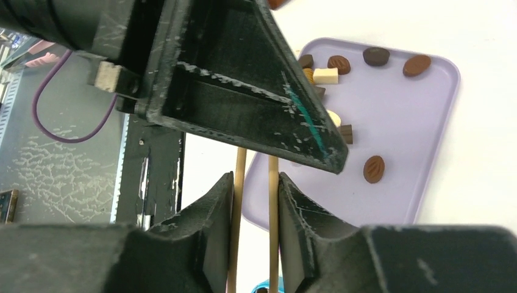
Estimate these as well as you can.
Q: Sorting the round mid-brown chocolate located at 417,64 and the thin wooden stick located at 274,181 by pixel row counted from the top, smallest first, which ends up first in the list: the thin wooden stick located at 274,181 or the round mid-brown chocolate located at 417,64?
A: The round mid-brown chocolate.
Q: Suppose a toss meant for the round mid-brown chocolate located at 417,64 hit the thin wooden stick located at 274,181 instead. Did it go wide to the left or right of the target, as seen by the camera?
A: Left.
Q: Which way would a fan aimed from the thin wooden stick located at 274,181 at the round mid-brown chocolate located at 417,64 push the air, right or left as seen by the camera?
A: Right.
Q: Suppose a half-photo thumbnail must exclude the part of the tray located at 394,106. Which half, left or right, should it show?
A: Left.
